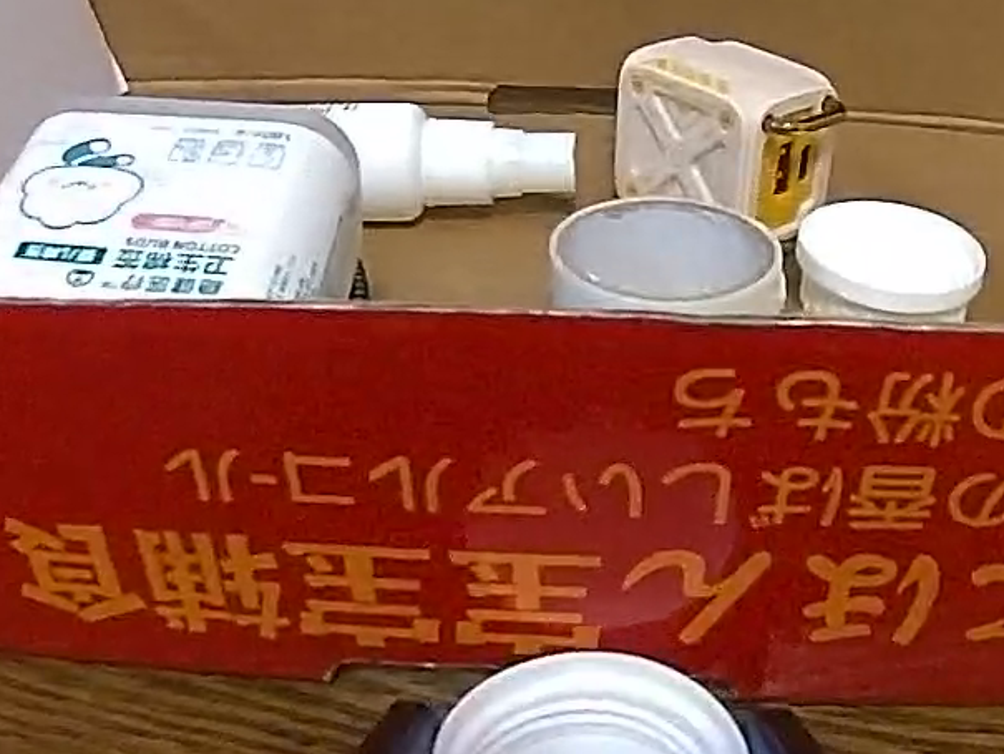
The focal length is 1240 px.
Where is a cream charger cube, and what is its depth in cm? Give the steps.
Location: (729, 133)
Edge pixels: (616, 103), (830, 156)
Size in pixels = √((830 − 616)² + (156 − 103)²) = 220 px
Actual size ≈ 5.1 cm
Distance from the camera = focal length × actual size ÷ size in pixels = 1240 × 5.1 ÷ 220 = 28.7 cm
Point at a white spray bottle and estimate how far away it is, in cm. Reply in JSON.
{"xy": [447, 158], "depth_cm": 28.0}
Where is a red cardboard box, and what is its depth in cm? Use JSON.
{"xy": [438, 507], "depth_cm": 15.3}
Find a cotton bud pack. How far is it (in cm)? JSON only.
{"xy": [165, 233], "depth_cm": 17.9}
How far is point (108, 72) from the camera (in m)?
0.345
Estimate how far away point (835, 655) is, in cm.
17.1
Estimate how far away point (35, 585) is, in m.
0.168
